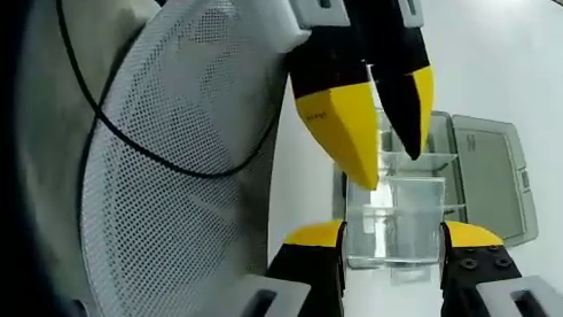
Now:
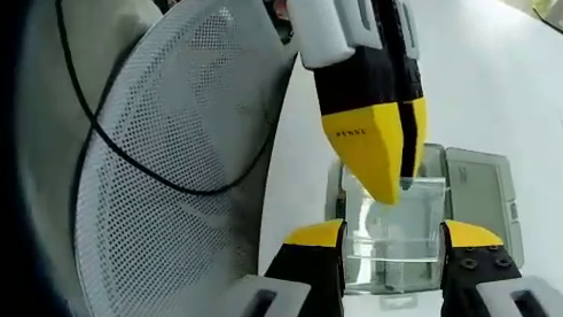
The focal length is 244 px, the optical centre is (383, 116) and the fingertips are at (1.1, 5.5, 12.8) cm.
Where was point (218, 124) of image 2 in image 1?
[221, 108]
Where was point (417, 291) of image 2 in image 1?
[430, 263]
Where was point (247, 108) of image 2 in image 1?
[249, 91]
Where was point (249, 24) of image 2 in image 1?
[247, 10]
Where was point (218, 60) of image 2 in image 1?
[219, 46]
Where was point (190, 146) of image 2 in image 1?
[194, 130]
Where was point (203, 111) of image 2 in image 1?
[205, 96]
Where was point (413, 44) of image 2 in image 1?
[414, 11]
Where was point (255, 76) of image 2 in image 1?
[256, 60]
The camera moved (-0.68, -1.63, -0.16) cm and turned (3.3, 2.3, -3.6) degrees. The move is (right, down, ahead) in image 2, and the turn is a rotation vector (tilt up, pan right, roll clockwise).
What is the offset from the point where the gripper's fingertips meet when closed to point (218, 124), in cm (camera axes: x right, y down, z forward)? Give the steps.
Same point in image 1: (221, 108)
Lens distortion: too large to triangulate
Depth by eye ≈ 22.0 cm
Right of the camera ≈ -17.9 cm
Down from the camera ≈ 0.9 cm
Offset = (right, down, depth) - fingertips = (-17.9, 0.9, 22.0) - (1.1, 5.5, 12.8) = (-19.0, -4.6, 9.2) cm
Is that point where the fingertips would close? no
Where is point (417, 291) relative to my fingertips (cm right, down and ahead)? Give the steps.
Same point in image 1: (430, 263)
Lens distortion: too large to triangulate
Depth by eye ≈ 18.3 cm
Right of the camera ≈ 3.2 cm
Down from the camera ≈ 16.3 cm
Offset = (right, down, depth) - fingertips = (3.2, 16.3, 18.3) - (1.1, 5.5, 12.8) = (2.1, 10.8, 5.5) cm
Is that point where the fingertips would close? no
